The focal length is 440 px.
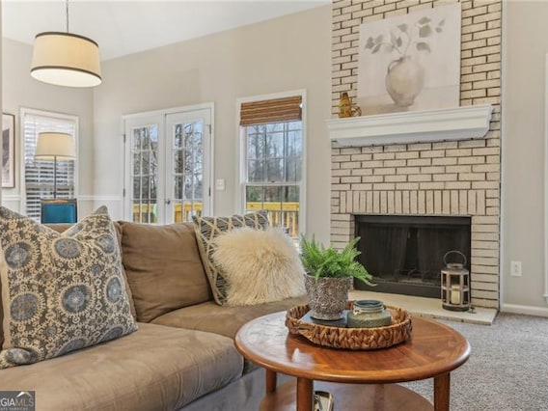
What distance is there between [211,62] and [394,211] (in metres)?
2.82

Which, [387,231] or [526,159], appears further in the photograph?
[387,231]

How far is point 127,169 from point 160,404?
5.13 m

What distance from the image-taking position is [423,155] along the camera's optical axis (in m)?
3.93

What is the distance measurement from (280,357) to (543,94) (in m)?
3.41

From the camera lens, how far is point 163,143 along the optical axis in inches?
225

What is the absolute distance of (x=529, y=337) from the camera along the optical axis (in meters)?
2.95

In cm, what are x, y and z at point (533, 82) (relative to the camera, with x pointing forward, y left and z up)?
(357, -210, 100)

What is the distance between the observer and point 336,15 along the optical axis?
4.39 m

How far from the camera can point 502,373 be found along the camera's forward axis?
235cm

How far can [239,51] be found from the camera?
5084 millimetres

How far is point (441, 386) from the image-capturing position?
49.6 inches

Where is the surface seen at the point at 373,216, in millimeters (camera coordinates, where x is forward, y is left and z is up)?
(4277, -965, -107)

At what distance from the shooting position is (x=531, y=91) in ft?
11.7

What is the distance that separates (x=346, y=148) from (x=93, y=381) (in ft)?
11.4

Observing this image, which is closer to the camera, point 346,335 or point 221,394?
point 346,335

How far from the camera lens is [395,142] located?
401 centimetres

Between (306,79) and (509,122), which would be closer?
(509,122)

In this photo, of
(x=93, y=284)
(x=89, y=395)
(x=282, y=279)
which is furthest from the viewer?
(x=282, y=279)

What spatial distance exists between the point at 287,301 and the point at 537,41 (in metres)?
3.06

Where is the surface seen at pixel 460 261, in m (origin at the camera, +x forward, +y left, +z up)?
(3.91, -1.66, -0.50)

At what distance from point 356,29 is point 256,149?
5.40ft

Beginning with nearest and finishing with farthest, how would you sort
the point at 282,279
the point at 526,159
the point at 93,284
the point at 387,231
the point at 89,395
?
the point at 89,395 → the point at 93,284 → the point at 282,279 → the point at 526,159 → the point at 387,231
